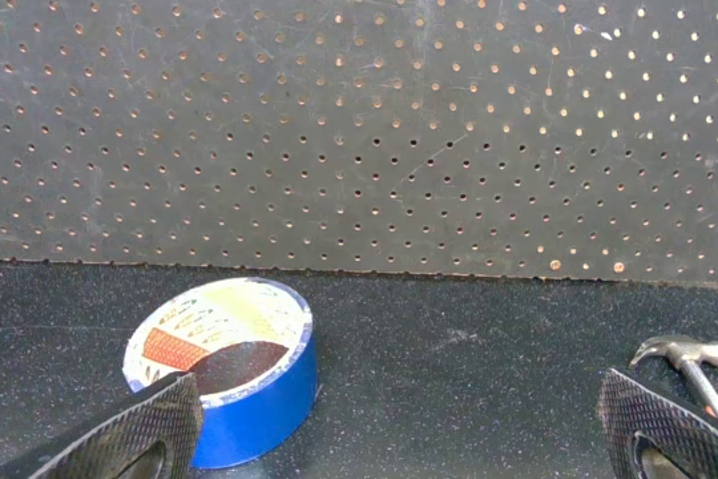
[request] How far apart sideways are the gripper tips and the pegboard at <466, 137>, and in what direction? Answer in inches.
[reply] Right: 1.6 in.
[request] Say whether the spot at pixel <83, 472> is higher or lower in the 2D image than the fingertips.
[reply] Lower.
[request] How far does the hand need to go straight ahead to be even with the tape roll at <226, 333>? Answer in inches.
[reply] 5.3 in.
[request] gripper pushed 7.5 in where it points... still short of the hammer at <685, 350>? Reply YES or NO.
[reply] NO.
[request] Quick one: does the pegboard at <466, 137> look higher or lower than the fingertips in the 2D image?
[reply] Higher.
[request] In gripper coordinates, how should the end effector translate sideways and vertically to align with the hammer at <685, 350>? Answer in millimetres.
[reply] Right: 176 mm and down: 114 mm.
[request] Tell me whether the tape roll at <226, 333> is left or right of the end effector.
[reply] Left.
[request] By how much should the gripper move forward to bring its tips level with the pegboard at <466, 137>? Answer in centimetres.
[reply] 22.8 cm.
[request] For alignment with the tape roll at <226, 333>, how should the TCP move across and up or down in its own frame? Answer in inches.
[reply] Left: 4.3 in and down: 4.0 in.
